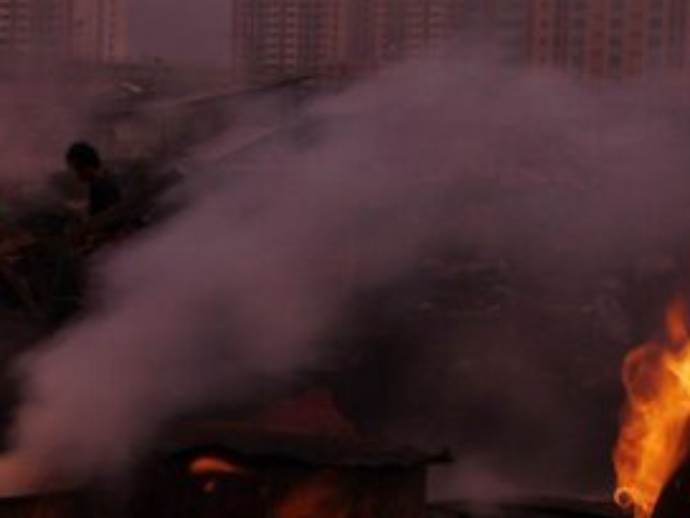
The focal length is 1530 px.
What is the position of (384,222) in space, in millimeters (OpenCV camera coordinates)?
(250, -232, 9608)

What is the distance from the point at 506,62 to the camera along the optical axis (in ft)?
31.0

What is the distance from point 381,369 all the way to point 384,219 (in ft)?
4.69

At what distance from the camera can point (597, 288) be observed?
12627 millimetres

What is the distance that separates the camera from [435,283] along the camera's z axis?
11560 millimetres

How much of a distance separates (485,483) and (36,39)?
60.2 ft

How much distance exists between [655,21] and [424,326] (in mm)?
4982

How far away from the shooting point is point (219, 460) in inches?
196

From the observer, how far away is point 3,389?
320 inches

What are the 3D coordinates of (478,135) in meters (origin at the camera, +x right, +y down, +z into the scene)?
(0.81, -0.75, 9.25)

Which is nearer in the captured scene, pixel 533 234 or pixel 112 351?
pixel 112 351

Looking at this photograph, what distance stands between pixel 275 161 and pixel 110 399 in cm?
212

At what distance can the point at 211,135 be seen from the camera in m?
16.9

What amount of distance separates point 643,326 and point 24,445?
21.3 feet

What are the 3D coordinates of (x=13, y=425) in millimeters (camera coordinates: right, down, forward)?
(-1612, 811, 7658)

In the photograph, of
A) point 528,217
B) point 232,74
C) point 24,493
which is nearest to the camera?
point 24,493

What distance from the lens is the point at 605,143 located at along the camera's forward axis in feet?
34.1

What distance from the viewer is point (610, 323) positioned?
12023 mm

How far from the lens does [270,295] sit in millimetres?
8329

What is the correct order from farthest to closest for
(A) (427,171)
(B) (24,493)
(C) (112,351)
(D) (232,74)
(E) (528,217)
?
(D) (232,74) → (E) (528,217) → (A) (427,171) → (C) (112,351) → (B) (24,493)

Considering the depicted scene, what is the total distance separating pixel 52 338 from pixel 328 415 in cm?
155

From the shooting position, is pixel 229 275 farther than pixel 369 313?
No

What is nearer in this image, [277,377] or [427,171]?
[277,377]
